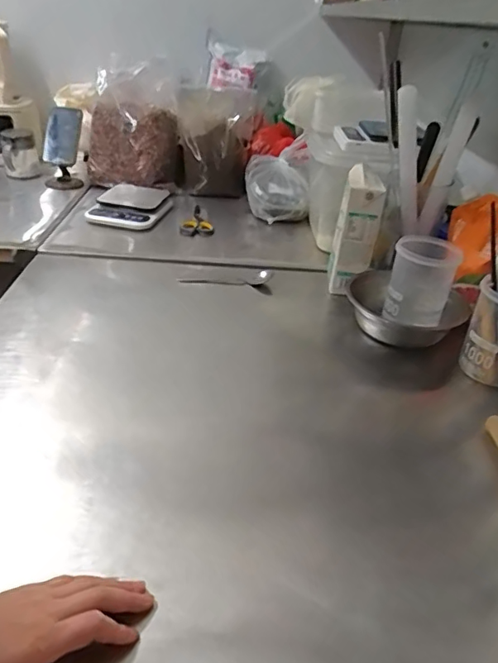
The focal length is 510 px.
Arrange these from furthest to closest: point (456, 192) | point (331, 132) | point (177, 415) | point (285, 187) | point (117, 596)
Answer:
1. point (177, 415)
2. point (285, 187)
3. point (331, 132)
4. point (456, 192)
5. point (117, 596)

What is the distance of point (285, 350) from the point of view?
1.15m

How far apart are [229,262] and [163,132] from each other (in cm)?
45.2

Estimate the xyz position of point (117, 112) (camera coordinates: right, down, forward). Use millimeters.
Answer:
(-327, -547, 1260)

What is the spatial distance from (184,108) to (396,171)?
2.209ft

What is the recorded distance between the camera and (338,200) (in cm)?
93.8

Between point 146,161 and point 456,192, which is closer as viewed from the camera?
point 456,192

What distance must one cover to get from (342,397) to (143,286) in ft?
1.79

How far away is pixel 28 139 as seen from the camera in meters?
1.31

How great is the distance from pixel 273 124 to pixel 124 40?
17.63 inches

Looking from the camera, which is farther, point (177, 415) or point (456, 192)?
point (177, 415)

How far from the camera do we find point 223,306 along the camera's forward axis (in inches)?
46.60

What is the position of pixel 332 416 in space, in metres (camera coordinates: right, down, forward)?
(0.178, 0.182, 1.084)

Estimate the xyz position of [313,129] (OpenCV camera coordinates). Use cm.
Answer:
(13.8, -42.9, 107.3)

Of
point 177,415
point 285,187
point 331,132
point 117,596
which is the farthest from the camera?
point 177,415

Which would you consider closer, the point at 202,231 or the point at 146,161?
the point at 202,231

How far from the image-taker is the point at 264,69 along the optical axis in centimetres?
140.9

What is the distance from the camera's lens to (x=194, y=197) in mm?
1324

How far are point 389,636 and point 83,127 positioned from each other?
1315 millimetres

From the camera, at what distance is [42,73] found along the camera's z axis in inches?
55.05

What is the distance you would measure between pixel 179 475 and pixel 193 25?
121.7cm

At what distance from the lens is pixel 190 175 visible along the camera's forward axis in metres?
1.31

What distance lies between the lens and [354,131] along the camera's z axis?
0.97 meters
